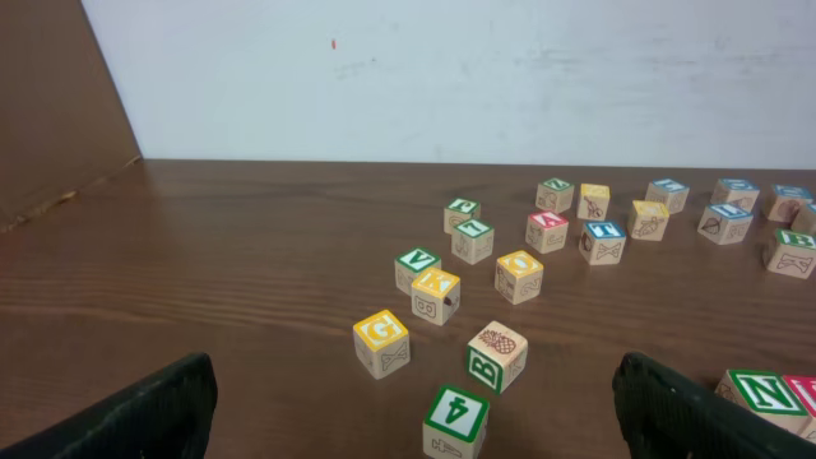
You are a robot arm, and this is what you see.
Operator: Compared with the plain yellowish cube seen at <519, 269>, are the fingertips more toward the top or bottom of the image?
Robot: Bottom.
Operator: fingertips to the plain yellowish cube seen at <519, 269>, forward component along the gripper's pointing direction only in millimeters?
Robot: 224 millimetres.
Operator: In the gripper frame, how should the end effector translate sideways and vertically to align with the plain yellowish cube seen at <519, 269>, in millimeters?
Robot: Right 90 millimetres / down 109 millimetres.
